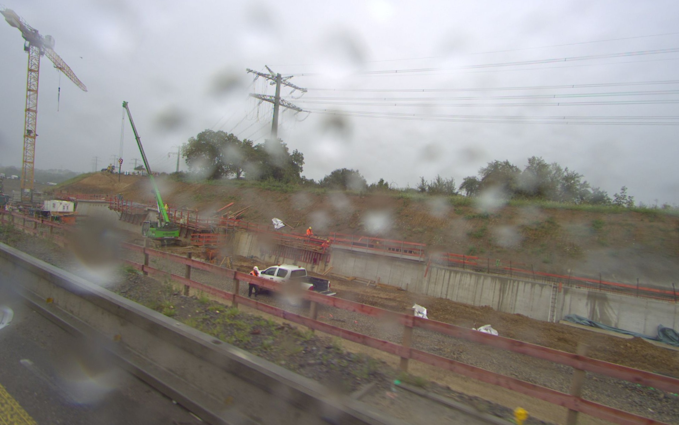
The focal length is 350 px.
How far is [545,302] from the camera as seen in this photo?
24.5 metres

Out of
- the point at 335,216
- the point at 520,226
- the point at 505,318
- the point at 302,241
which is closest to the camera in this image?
the point at 505,318

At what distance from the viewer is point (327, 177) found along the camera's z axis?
79.4 meters

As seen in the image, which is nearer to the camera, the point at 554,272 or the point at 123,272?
the point at 123,272

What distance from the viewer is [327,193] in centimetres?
4936

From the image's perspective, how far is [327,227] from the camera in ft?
134

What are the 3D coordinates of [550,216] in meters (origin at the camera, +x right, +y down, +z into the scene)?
(19.17, -0.52, 31.95)

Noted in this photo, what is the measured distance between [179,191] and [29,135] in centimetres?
3198

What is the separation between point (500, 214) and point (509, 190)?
51.3 ft

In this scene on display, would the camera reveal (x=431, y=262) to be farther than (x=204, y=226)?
No

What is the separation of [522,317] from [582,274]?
8.23 metres

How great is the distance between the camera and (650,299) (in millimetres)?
21713

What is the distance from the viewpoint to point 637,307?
21.8 m

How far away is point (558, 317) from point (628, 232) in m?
10.4

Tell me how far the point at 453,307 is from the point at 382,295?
15.5ft

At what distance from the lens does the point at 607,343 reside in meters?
17.3

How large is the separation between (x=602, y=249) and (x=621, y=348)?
13.0 meters

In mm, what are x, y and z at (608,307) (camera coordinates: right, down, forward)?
(17312, 5290, 22580)

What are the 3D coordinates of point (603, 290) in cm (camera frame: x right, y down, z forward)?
(1762, 441, 2339)

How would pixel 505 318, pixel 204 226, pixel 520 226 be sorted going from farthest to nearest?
1. pixel 204 226
2. pixel 520 226
3. pixel 505 318

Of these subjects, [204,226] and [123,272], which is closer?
[123,272]

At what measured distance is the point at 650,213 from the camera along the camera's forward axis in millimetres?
28831

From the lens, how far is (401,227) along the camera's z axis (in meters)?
36.5
